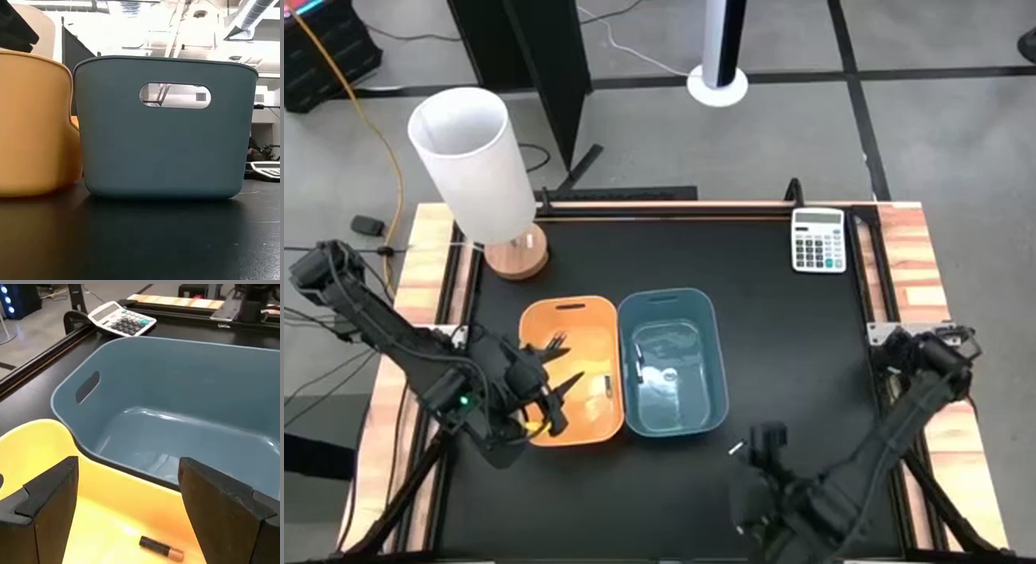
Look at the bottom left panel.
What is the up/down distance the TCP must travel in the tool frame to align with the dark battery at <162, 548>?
The vertical component of the dark battery at <162, 548>'s offset from the gripper axis, in the wrist image, is 14.7 cm down.
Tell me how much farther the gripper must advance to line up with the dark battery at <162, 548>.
The dark battery at <162, 548> lies ahead of the gripper tips, along the gripper axis, by 10.1 cm.
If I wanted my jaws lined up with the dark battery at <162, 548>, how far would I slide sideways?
The side offset from the fingertips to the dark battery at <162, 548> works out to 4.8 cm to the right.
